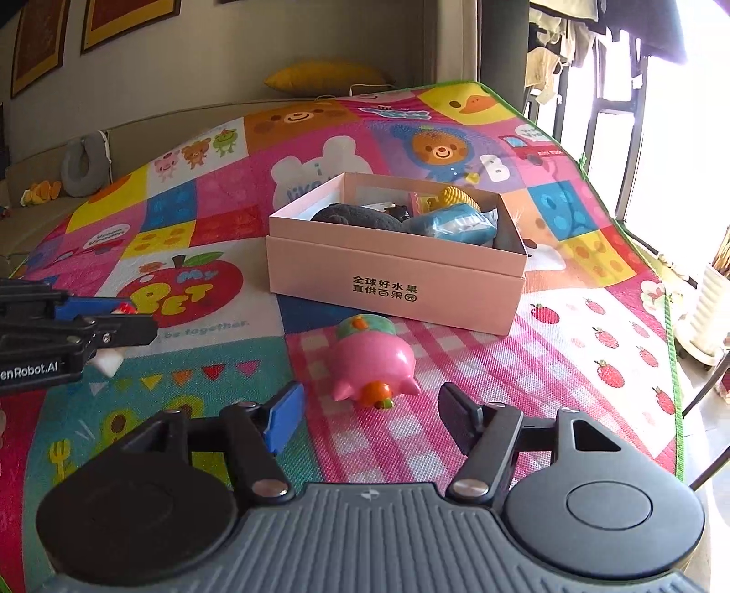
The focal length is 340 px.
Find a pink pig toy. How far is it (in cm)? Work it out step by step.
Location: (374, 362)
Edges: (329, 366), (414, 356)
Span in the image = √((414 − 329)² + (366 − 356)²) = 86 px
Real span ≈ 4.7 cm
Distance = focal length × real span ÷ span in the image = 340 × 4.7 ÷ 86 = 18.6 cm
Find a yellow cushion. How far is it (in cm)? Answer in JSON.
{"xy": [326, 75], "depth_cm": 92.8}
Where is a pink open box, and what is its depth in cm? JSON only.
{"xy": [397, 273], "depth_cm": 24.6}
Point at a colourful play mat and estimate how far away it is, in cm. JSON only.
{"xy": [191, 214], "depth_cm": 45.5}
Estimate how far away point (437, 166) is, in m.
0.47
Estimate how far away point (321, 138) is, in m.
0.49
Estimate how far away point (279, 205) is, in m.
0.46
